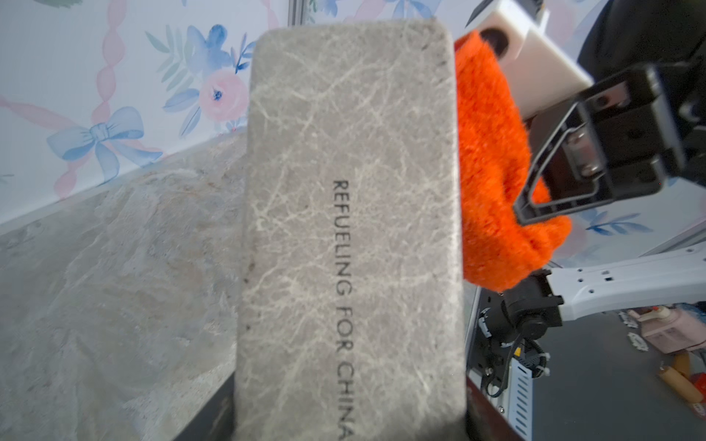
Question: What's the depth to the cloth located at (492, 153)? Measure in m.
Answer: 0.12

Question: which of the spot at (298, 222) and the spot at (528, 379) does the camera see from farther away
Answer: spot at (528, 379)

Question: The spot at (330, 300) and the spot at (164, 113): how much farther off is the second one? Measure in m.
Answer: 0.46

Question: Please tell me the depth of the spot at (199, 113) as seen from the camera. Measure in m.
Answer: 0.60

